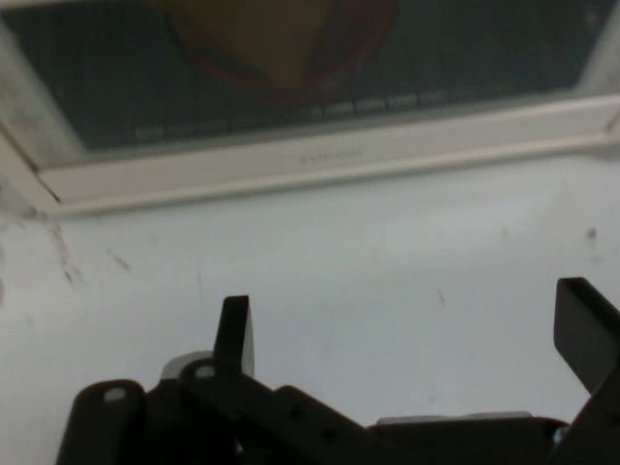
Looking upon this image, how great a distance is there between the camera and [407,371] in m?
0.480

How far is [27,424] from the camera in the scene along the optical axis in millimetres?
478

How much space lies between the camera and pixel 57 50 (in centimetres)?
36.6

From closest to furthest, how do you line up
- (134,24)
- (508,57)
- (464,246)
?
(134,24), (508,57), (464,246)

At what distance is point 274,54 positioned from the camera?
402 millimetres

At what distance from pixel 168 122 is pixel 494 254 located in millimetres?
254

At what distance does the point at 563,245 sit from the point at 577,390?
0.107 meters

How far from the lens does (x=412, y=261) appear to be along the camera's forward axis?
0.516 m

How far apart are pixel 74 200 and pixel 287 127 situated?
6.62 inches

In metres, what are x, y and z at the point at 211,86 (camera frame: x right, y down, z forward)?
(-0.060, -0.089, 0.419)

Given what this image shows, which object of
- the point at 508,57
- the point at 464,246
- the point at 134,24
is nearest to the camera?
the point at 134,24

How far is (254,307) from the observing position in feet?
1.658

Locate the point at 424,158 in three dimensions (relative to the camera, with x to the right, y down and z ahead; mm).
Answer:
(86, -56, 521)

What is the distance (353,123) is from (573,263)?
0.628ft

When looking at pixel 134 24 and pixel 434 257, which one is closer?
pixel 134 24

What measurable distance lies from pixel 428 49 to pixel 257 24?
4.28 inches

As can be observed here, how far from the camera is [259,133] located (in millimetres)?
469

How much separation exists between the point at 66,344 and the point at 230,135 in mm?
195

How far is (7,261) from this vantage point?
1.740 ft

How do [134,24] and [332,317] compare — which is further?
[332,317]

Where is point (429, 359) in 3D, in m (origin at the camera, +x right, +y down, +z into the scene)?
(0.083, 0.088, 0.484)

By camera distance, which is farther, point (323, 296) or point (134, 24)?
point (323, 296)

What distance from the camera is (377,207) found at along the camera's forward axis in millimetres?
536
